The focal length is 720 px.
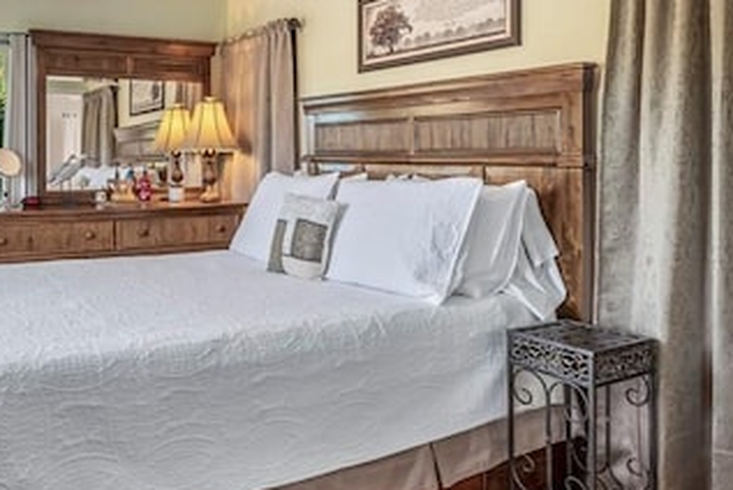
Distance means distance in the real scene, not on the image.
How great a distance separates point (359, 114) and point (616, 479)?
198cm

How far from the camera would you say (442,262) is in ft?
8.34

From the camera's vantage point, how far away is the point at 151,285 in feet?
8.58

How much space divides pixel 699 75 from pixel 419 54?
136cm

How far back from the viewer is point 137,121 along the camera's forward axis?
4782 mm

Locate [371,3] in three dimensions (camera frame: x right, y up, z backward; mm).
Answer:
(20, 1246, -3655)

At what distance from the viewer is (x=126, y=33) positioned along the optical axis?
4469mm

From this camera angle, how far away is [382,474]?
2223mm

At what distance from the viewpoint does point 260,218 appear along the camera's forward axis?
11.3 feet

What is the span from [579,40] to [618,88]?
0.35 meters

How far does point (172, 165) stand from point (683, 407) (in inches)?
140

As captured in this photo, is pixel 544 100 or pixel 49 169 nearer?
pixel 544 100

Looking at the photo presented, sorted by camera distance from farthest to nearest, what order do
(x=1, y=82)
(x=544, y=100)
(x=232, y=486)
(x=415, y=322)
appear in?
(x=1, y=82) > (x=544, y=100) > (x=415, y=322) > (x=232, y=486)

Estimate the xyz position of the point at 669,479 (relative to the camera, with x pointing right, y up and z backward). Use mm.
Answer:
(855, -670, -2413)

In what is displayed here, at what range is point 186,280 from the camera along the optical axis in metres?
2.73

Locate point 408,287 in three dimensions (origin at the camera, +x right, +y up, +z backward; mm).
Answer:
(126, -138, -2550)

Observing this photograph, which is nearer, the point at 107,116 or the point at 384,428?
the point at 384,428

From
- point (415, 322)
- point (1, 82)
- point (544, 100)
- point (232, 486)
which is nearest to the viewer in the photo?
point (232, 486)

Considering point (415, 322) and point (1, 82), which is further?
point (1, 82)

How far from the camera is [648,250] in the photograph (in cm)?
245

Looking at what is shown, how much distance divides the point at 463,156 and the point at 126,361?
1860 millimetres

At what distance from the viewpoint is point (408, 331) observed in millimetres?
2277

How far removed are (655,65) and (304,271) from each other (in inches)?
55.5
